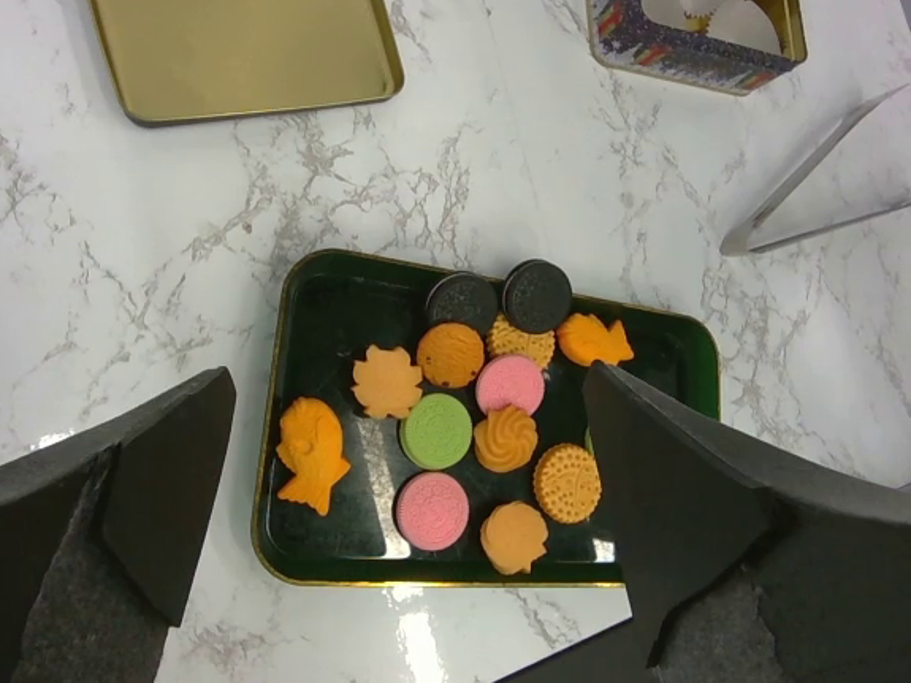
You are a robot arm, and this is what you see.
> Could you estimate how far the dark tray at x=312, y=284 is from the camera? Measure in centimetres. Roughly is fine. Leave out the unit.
37
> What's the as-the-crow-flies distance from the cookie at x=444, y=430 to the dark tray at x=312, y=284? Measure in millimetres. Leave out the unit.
117
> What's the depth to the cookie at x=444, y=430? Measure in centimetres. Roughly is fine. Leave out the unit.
37
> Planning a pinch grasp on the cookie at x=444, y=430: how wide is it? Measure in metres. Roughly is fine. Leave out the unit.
0.04
